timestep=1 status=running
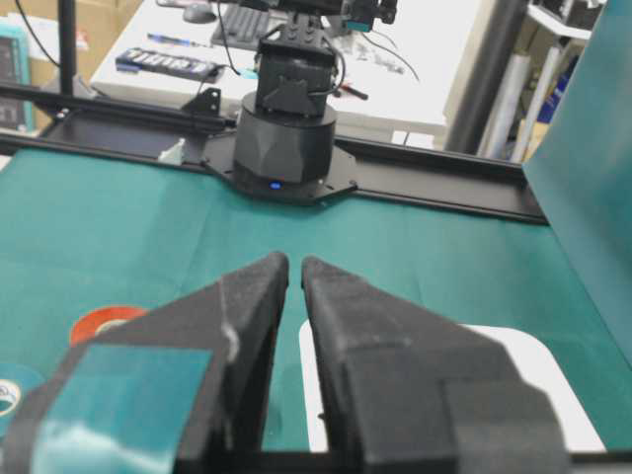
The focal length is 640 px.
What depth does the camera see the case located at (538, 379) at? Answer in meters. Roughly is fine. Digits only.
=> 0.08
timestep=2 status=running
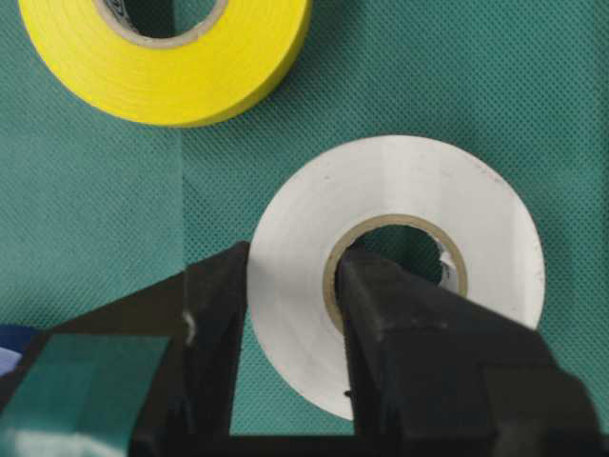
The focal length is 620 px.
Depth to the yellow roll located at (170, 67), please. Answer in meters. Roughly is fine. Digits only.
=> 0.16
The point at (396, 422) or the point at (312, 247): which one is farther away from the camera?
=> point at (312, 247)
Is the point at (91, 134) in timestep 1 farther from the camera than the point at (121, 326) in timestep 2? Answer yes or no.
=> yes
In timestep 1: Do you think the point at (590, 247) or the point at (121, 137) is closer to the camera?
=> point at (590, 247)
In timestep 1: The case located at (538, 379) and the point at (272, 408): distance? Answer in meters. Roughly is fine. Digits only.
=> 0.44
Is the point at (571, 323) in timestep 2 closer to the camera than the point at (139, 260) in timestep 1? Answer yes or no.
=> yes
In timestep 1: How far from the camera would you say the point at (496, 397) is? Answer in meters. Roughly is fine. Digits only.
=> 0.08
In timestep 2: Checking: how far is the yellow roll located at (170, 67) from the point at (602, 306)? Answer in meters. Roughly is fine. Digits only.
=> 0.13
